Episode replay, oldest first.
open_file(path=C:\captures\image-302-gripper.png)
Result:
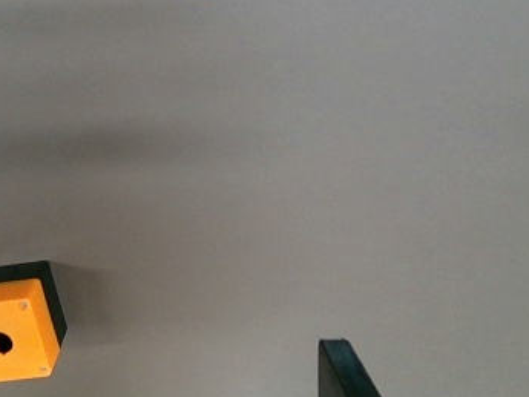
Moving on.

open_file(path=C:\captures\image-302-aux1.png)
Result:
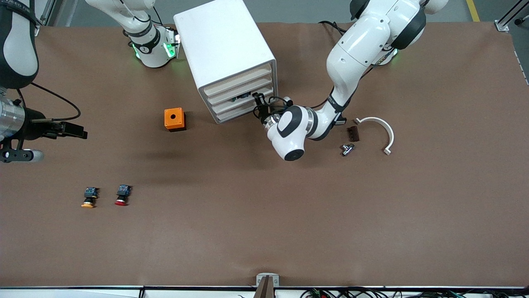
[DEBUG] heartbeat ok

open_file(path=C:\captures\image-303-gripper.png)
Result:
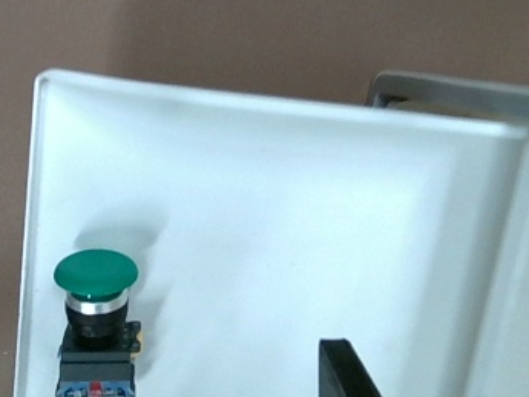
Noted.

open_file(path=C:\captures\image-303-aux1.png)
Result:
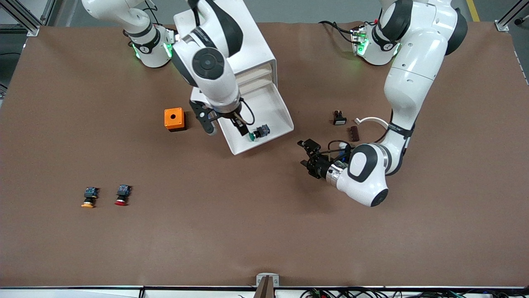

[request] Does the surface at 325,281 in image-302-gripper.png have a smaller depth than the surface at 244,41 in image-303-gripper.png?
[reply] no
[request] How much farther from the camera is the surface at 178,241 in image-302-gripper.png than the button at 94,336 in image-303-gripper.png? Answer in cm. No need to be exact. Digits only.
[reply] 27
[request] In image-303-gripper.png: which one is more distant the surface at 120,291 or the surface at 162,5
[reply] surface at 162,5
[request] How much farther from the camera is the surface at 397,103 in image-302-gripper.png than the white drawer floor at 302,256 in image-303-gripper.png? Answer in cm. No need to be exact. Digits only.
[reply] 19
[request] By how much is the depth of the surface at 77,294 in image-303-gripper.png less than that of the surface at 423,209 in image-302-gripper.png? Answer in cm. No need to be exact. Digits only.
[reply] 28
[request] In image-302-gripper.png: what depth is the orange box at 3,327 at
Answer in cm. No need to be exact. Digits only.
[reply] 48
